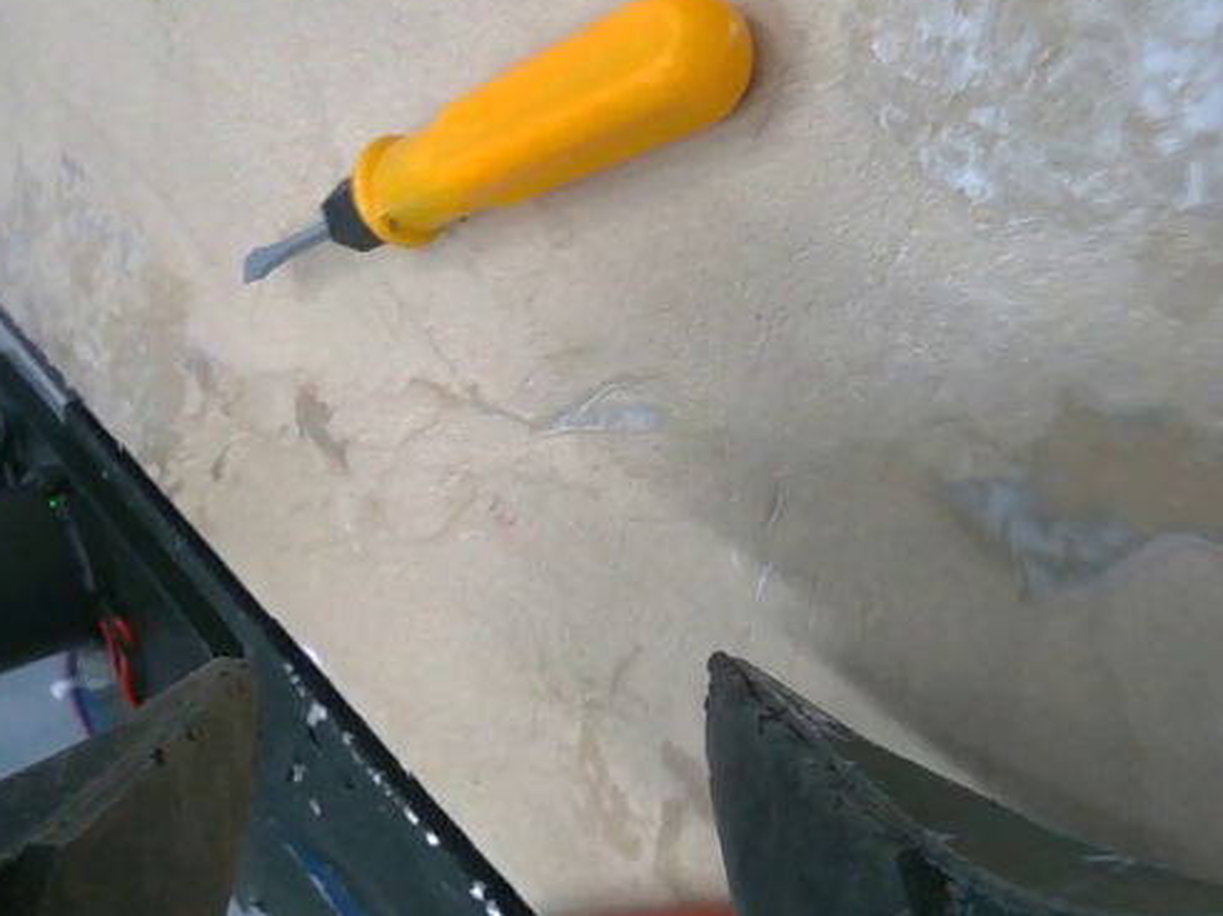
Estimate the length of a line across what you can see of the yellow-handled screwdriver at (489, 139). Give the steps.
True span ≈ 1.7 cm
Edges: (467, 95), (519, 199)
Span in the image = √((519 - 467)² + (199 - 95)²) = 116 px
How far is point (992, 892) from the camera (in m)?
0.071
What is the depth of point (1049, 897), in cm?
7.1
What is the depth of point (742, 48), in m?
0.134
